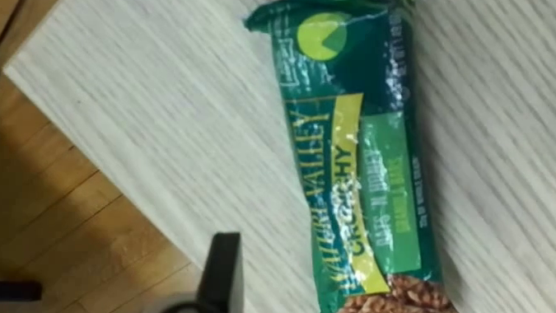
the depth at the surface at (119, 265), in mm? 1161
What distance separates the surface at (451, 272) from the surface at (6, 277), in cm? 121
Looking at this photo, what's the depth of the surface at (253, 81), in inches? 8
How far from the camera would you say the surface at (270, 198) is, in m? 0.22
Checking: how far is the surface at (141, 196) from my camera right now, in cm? 23
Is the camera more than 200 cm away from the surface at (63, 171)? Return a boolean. false
